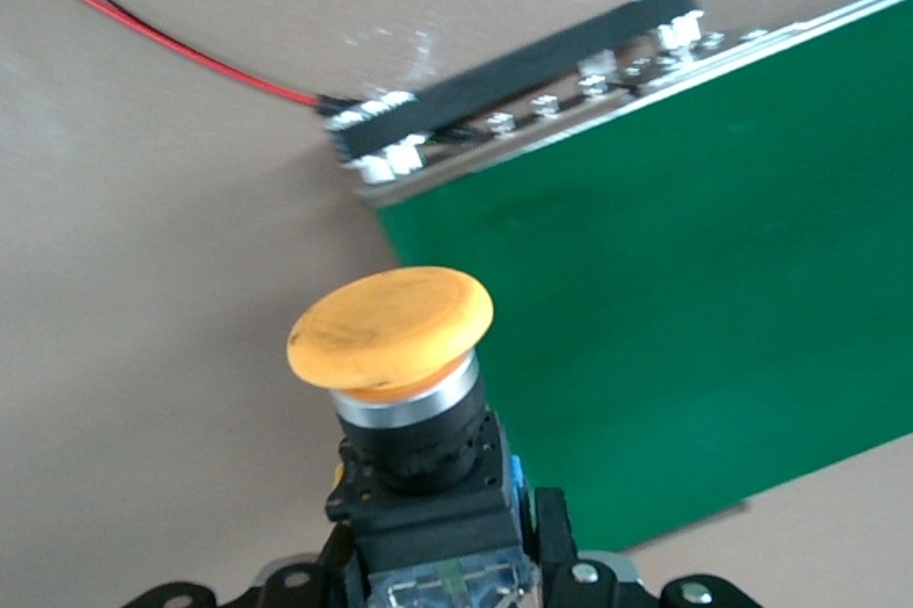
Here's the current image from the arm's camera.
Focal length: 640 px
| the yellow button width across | 1.5 inches. |
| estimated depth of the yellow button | 4.3 inches. |
